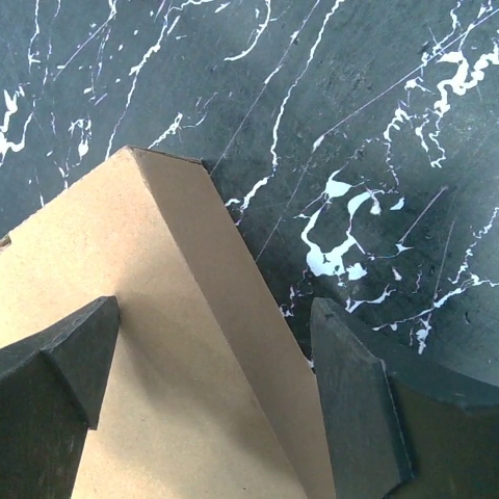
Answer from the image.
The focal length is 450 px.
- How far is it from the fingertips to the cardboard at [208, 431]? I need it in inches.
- Around 1.6 in
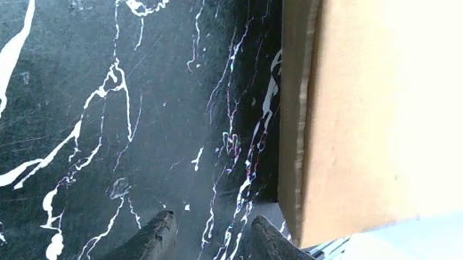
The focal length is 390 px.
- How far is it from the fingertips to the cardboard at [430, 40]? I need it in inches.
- Around 7.6 in
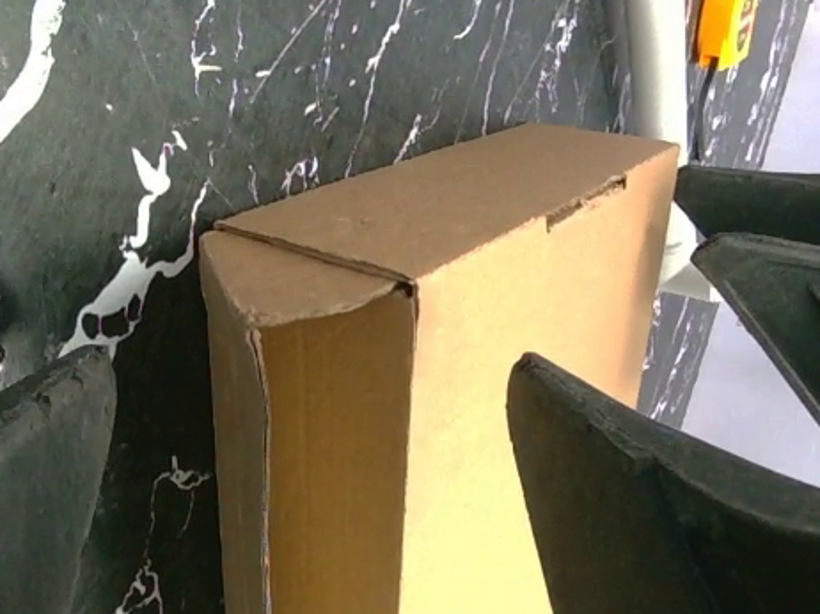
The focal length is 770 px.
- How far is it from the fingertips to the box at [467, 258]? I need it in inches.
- Around 1.8 in
